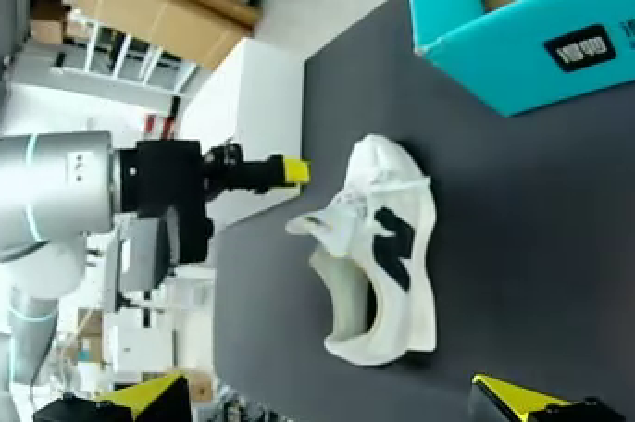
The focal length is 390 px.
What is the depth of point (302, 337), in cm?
65.1
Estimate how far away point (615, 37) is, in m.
0.221
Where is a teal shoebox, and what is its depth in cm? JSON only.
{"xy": [534, 37], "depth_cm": 25.1}
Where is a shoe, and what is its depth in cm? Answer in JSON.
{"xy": [373, 232], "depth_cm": 42.0}
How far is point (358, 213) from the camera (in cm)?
42.0
